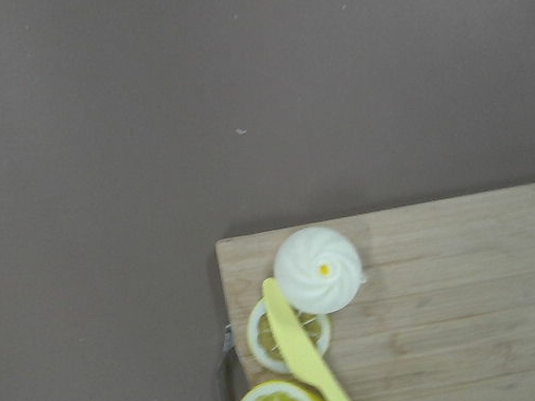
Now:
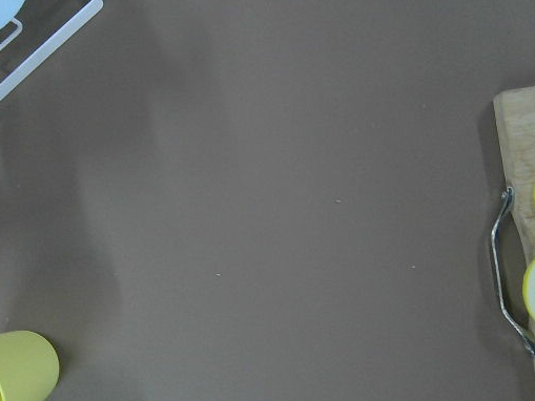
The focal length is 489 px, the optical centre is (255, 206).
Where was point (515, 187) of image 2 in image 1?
[232, 327]
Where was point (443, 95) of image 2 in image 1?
[175, 240]
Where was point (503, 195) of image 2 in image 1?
[225, 334]
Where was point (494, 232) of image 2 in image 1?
[223, 367]
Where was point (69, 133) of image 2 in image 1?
out of view
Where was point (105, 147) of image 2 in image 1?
out of view
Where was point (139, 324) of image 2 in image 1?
out of view
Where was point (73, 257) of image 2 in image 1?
out of view
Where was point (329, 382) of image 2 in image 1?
out of view
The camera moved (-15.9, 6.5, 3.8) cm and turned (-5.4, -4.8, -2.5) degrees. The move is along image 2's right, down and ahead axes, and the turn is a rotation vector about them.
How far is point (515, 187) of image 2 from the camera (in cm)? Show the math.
In image 1: (232, 327)
Lens distortion: small
With the camera's turn undone = (232, 327) rotated by (5.4, 4.8, 2.5) degrees = (269, 279)
Parallax in x = 269 - 515 = -246 px
Pixels from centre = 269 - 255 = 14 px
Depth = (focal length * move right - pixels from centre * move ahead) / parallax = (489 * (-15.9) - 14 * 3.8) / (-246) = (-7775.1 - 53.2) / (-246) = -7828.3 / (-246) = 31.8 cm
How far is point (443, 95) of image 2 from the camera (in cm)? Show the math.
In image 1: (175, 240)
Lens distortion: small
With the camera's turn undone = (175, 240) rotated by (5.4, 4.8, 2.5) degrees = (216, 191)
Parallax in x = 216 - 443 = -227 px
Pixels from centre = 216 - 255 = -39 px
Depth = (focal length * move right - pixels from centre * move ahead) / parallax = (489 * (-15.9) - (-39) * 3.8) / (-227) = (-7775.1 - (-148.2)) / (-227) = -7626.9 / (-227) = 33.6 cm
